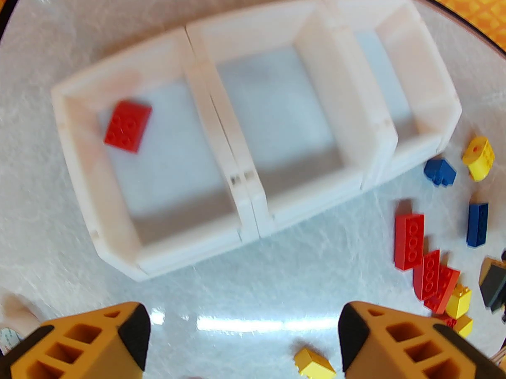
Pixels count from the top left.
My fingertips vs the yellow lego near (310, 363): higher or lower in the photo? higher
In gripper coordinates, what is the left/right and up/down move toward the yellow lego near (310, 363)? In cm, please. right by 9; down by 21
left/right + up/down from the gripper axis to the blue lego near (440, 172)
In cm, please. right by 25; down by 3
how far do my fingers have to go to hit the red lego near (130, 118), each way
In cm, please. left by 9; up by 2; forward by 18
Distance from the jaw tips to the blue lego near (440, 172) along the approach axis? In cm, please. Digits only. 16
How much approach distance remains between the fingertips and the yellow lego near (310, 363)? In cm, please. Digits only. 6
